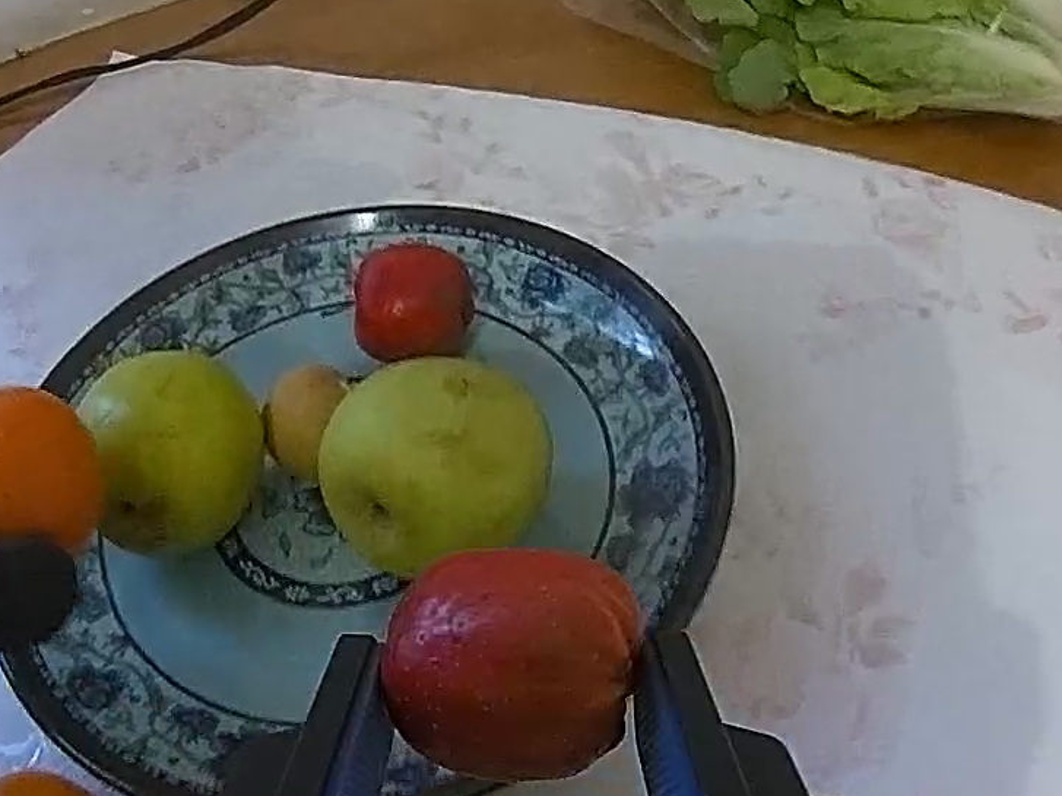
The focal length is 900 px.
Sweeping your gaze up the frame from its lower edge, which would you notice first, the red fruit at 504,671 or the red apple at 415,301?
The red fruit.

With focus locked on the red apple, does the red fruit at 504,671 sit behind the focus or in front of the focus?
In front of the focus.

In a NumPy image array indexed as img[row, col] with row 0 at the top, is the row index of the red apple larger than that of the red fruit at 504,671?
No.

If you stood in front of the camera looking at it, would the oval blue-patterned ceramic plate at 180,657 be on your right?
Yes.

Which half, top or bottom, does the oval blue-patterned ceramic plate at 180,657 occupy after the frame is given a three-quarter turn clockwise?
Bottom.

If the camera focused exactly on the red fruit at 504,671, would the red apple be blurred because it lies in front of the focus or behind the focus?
Behind the focus.

